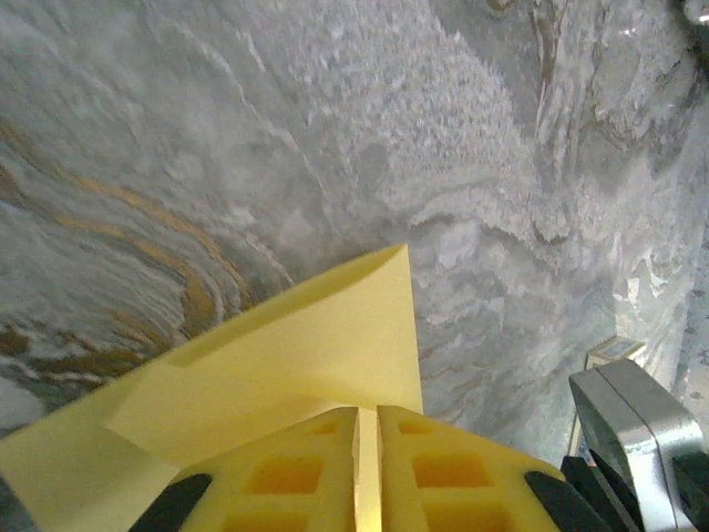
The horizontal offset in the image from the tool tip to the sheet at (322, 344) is 1 centimetre left.
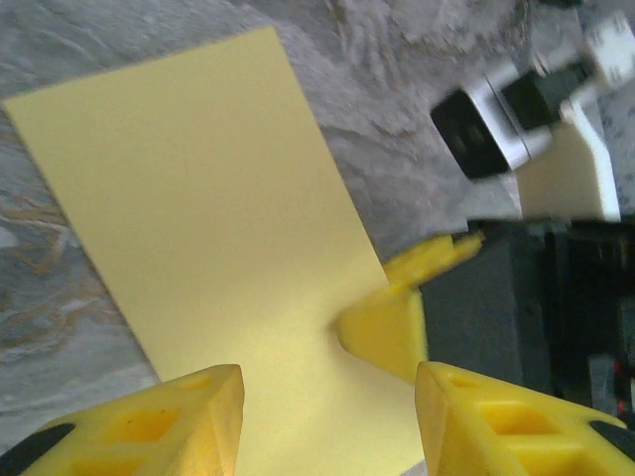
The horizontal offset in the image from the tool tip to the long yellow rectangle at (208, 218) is 5 centimetres left.
